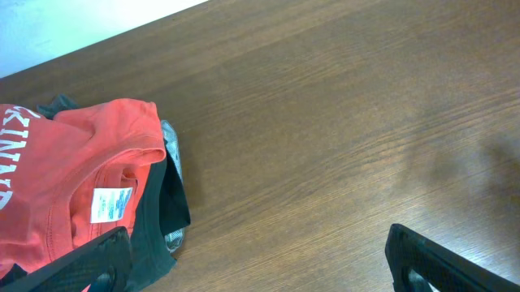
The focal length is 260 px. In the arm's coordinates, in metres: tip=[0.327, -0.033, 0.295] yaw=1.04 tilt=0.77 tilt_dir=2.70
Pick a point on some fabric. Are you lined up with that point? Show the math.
Fabric: at (80, 152)
Going straight down, the gripper lands at: (276, 234)
Gap right in the picture ≈ -0.209 m
Gap up in the picture ≈ 0.083 m
Picture right, in the arm's axes = (cos(yaw), sin(yaw)) = (cos(1.04), sin(1.04)) = (0.506, 0.862)
Picture up, in the arm's axes = (-sin(yaw), cos(yaw)) = (-0.862, 0.506)
Move = gap right * picture right + gap up * picture up = -0.209 * (0.506, 0.862) + 0.083 * (-0.862, 0.506) = (-0.177, -0.138) m
Target = tip + move = (0.327, -0.033) + (-0.177, -0.138) = (0.150, -0.171) m
Length of the move = sqrt((-0.177)^2 + (-0.138)^2) = 0.224 m
Lined up (within 0.02 m)? 0.224 >= 0.02, so no
